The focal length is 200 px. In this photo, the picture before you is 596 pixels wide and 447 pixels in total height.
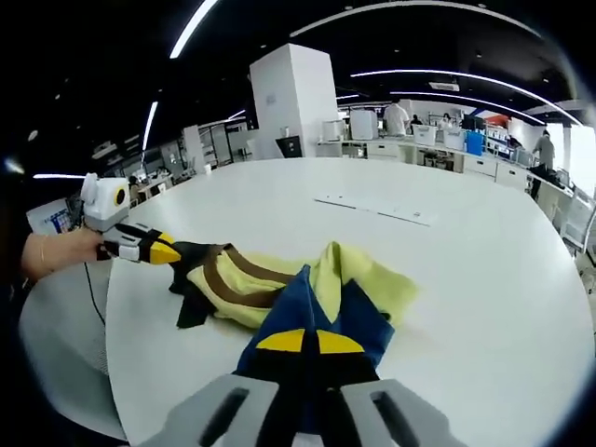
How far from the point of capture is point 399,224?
0.341m

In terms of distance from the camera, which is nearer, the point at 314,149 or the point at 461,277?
the point at 461,277

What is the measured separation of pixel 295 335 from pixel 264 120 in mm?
3389

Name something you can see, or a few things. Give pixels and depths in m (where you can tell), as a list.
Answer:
- white pillar (293,102): 2.242 m
- garment (376,281): 0.177 m
- blue cloth (312,303)

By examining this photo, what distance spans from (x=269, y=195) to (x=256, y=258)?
0.369 m

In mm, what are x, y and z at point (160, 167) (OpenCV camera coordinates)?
(-4555, -2237, 4563)

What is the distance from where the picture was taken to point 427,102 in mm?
4089

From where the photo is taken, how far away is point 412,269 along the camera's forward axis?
0.236 metres

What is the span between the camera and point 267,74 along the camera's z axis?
221.8 cm

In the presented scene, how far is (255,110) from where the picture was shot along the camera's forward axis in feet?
9.023

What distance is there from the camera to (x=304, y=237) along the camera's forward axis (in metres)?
0.347

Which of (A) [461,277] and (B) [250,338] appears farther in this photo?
(A) [461,277]

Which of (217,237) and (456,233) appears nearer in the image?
(456,233)

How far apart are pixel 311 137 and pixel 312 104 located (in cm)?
52.4

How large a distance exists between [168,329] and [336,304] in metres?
0.215

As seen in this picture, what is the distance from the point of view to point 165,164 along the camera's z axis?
15.209ft

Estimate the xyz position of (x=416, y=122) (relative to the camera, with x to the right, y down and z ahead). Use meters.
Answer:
(3.249, -3.441, 4.374)

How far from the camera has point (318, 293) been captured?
175 mm
